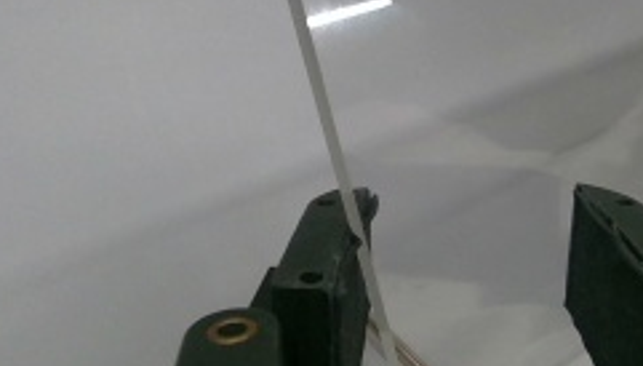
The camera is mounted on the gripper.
(1) How far is the spot at (76, 108) from me, looking through this camera (centimeters)? A rough figure will do.
Solution: 20 cm
(2) Give the 3D distance separating the spot at (201, 311) and the spot at (257, 70). Use centimeters. A rough figure will do.
Solution: 10 cm
(3) Tell me if the spot at (156, 78) is farther away than the spot at (118, 244). Yes or no?
Solution: yes
